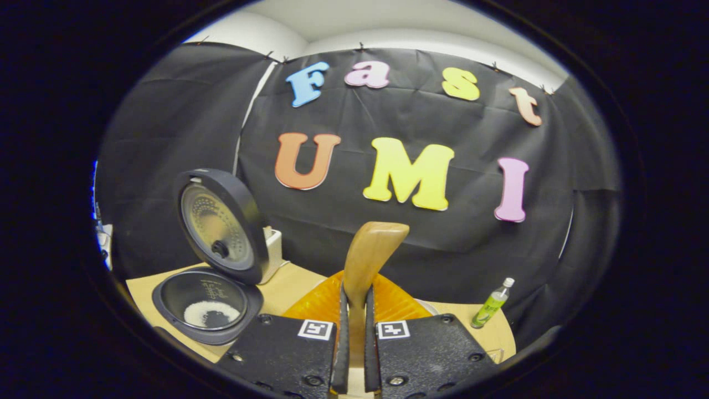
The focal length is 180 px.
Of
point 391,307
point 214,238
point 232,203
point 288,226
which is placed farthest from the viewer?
point 288,226

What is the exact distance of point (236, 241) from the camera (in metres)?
0.248

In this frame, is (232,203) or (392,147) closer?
(232,203)

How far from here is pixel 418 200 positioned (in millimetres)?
689

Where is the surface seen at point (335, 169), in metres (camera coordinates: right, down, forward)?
(-0.082, -0.167, 0.748)

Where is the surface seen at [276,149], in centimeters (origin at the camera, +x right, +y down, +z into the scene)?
(-39.1, -30.6, 78.5)

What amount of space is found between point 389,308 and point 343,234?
2.167 ft

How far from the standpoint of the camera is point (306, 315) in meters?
0.077

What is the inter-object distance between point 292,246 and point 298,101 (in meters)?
0.852

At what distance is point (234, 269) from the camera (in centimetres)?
26.6

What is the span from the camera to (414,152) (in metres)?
0.695

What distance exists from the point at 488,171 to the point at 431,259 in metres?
0.501

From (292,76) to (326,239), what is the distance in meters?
1.096

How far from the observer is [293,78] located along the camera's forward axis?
30.22 inches

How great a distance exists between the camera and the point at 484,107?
1.884 feet

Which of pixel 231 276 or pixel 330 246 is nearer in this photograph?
pixel 231 276

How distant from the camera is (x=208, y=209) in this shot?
231mm

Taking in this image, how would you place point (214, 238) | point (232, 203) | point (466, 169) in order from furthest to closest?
point (466, 169)
point (214, 238)
point (232, 203)

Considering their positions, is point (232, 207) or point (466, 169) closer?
point (232, 207)

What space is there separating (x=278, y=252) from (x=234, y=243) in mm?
392

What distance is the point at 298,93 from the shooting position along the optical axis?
76.6cm

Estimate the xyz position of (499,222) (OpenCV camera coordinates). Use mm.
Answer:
(616, 89, 558)

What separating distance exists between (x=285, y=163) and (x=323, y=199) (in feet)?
0.921
